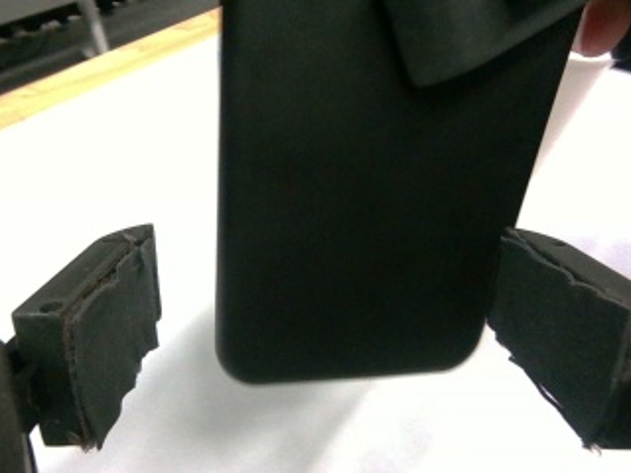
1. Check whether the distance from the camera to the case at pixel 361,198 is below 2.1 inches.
No.
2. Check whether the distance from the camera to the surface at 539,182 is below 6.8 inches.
No.
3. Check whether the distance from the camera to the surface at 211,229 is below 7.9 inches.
No.
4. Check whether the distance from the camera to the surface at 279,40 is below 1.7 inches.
No.
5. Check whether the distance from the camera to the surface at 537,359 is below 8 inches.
Yes.
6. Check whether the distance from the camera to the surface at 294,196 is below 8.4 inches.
Yes.
